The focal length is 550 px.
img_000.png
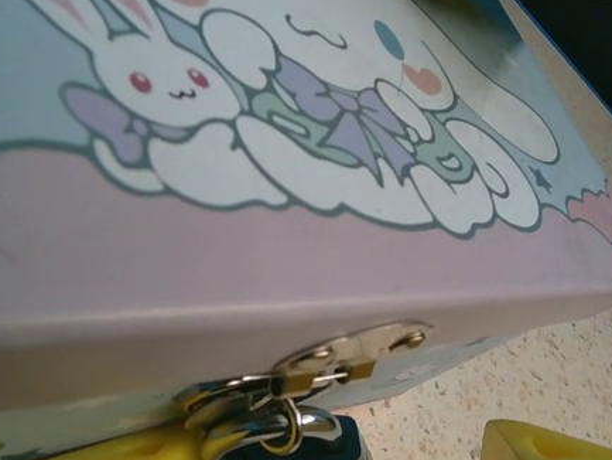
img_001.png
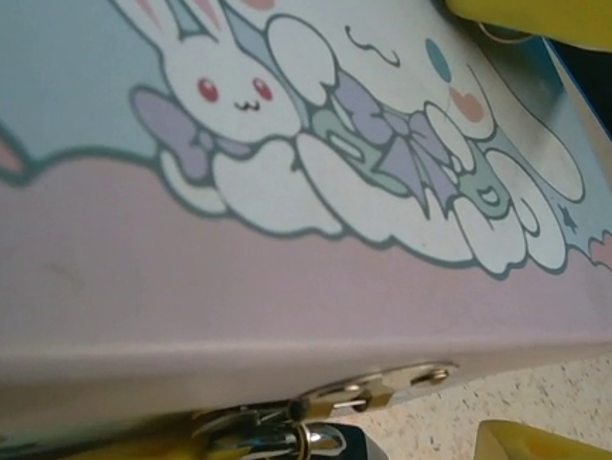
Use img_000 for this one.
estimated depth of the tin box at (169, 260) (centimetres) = 4
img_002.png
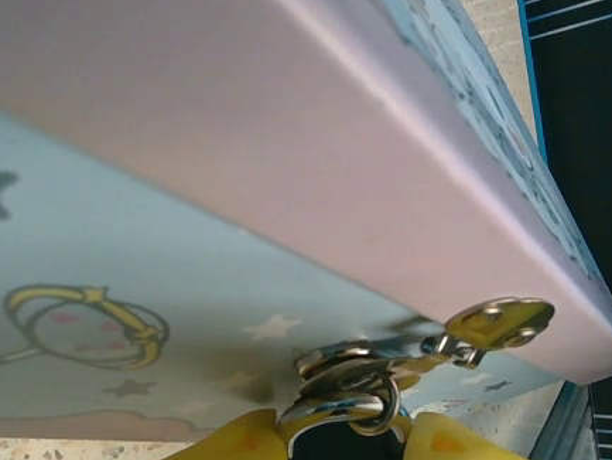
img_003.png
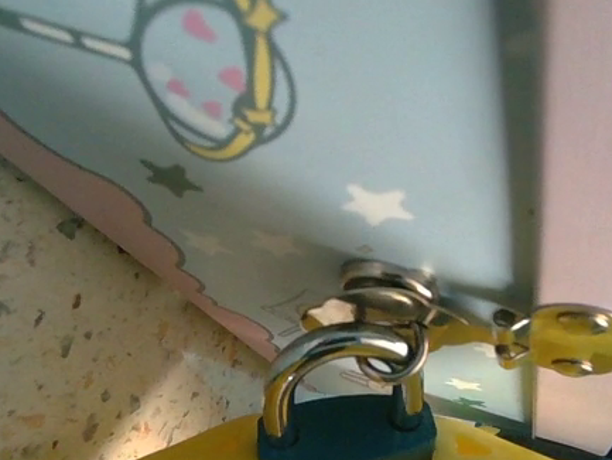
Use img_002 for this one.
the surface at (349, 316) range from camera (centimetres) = 8
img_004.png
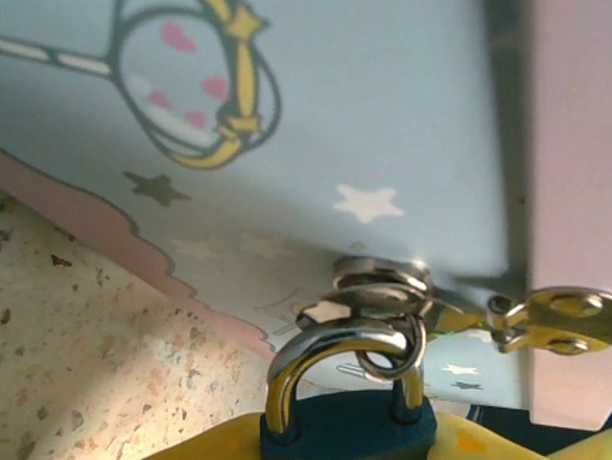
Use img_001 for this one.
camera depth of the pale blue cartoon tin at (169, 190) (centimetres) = 4
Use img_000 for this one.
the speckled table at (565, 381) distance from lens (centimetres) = 21
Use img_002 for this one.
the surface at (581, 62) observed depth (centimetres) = 55
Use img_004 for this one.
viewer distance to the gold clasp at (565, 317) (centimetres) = 6
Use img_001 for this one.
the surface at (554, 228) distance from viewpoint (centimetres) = 9
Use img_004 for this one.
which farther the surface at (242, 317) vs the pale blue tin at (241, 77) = surface at (242, 317)
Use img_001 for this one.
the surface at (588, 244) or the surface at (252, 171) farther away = surface at (588, 244)
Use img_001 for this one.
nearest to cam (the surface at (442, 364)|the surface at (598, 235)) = surface at (442, 364)
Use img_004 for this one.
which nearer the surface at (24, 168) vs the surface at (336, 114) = surface at (336, 114)
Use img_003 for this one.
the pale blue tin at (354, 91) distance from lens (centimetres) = 4
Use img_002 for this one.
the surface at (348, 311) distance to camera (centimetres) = 8
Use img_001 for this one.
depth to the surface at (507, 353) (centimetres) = 7
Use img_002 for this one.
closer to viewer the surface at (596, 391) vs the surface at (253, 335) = surface at (253, 335)
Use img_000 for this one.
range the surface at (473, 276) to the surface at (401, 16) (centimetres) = 5
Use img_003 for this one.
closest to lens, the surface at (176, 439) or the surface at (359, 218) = surface at (359, 218)
